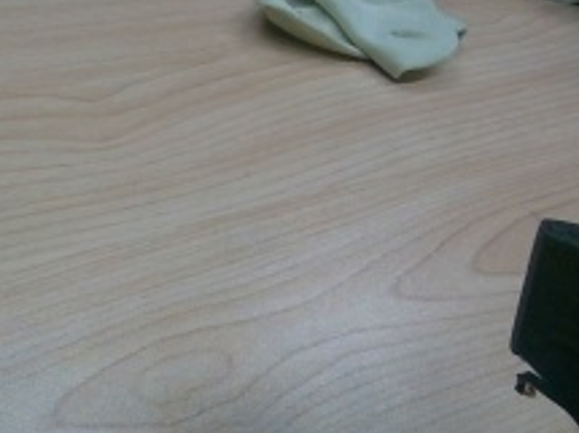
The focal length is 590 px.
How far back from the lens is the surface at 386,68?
26.0 cm
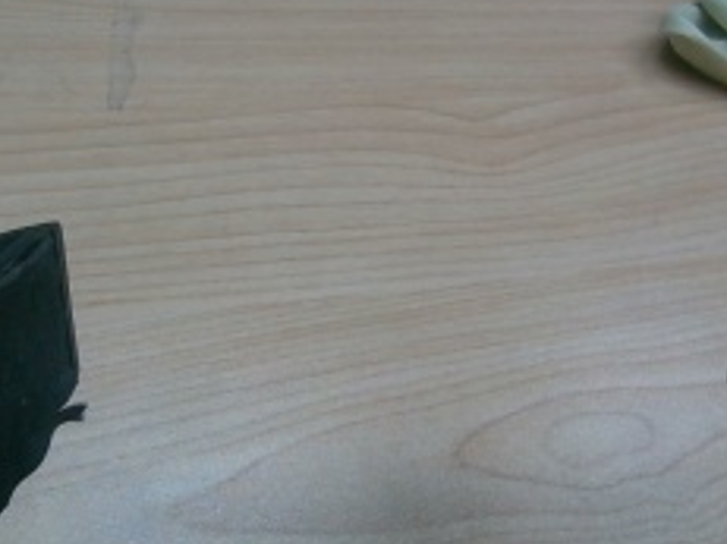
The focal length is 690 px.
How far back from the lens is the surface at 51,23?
26.0 cm
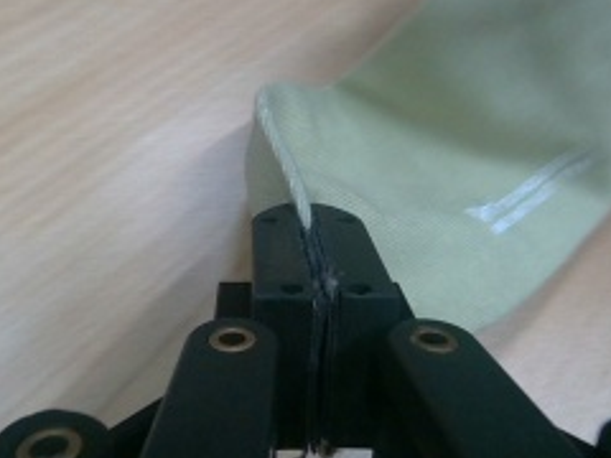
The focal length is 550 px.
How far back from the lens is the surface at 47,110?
14.4 cm
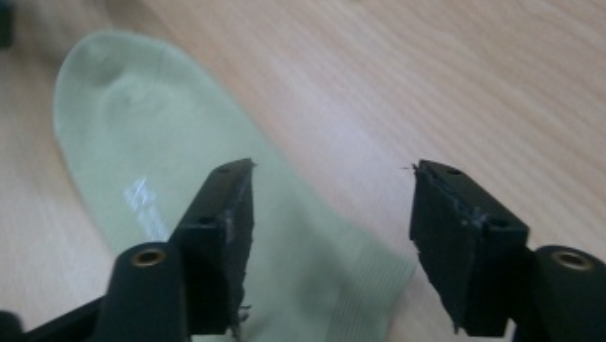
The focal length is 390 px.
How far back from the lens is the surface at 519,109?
18.3 cm
